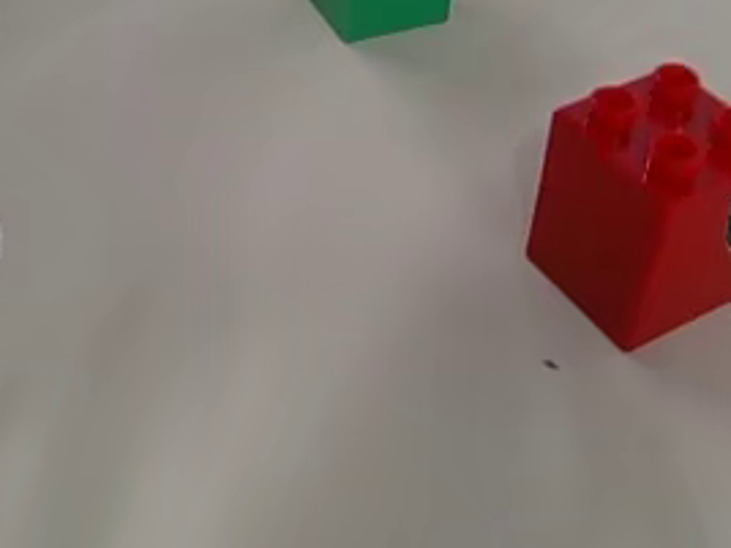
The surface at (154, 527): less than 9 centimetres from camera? No.
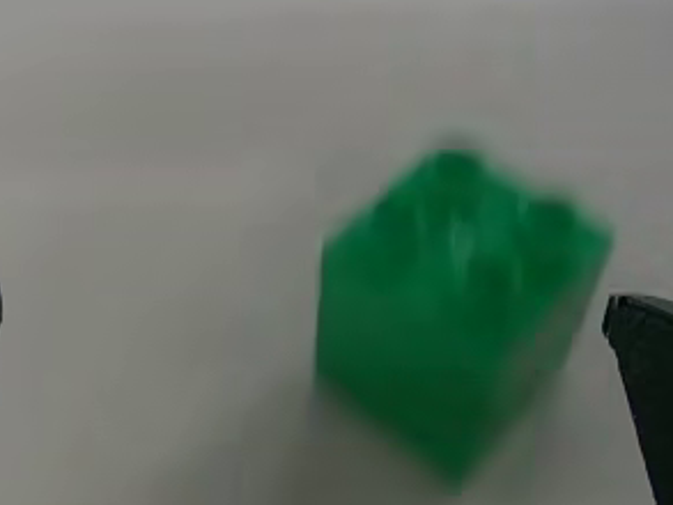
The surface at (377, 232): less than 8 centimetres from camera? No.
